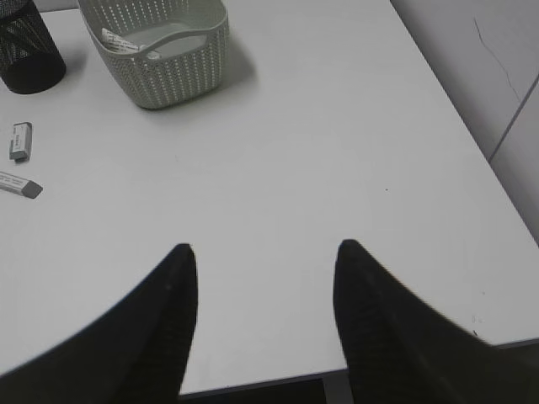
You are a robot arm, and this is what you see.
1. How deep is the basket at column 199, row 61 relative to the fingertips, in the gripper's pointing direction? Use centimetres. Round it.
38
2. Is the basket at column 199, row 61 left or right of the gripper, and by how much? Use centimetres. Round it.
7 to the left
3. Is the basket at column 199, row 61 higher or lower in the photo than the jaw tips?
higher
